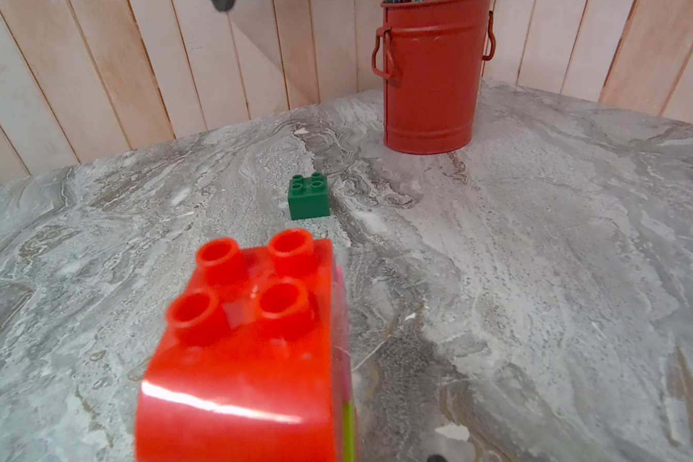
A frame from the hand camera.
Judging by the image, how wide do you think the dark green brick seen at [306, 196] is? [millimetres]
32 mm

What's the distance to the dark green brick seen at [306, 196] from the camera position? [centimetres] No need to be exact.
28 cm

